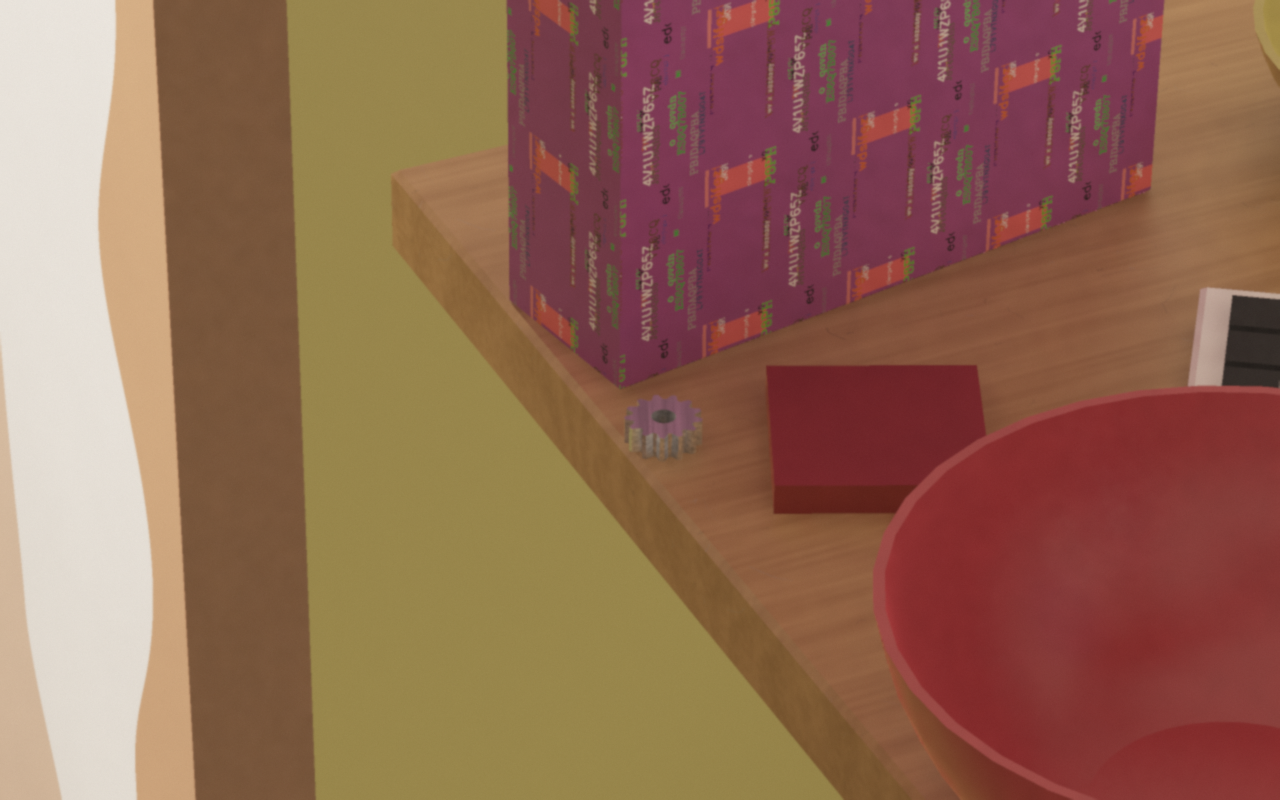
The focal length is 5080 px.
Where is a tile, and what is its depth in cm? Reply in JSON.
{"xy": [865, 432], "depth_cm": 141.8}
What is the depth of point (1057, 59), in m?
1.493
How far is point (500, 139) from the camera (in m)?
2.982
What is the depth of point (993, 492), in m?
1.309
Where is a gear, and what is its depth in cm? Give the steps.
Position in the image: (663, 428)
Edges: (624, 428), (701, 428)
Size in pixels = 701 − 624 = 77 px
True size ≈ 2.2 cm
Depth = focal length × true size ÷ size in pixels = 5080 × 2.2 ÷ 77 = 145.1 cm
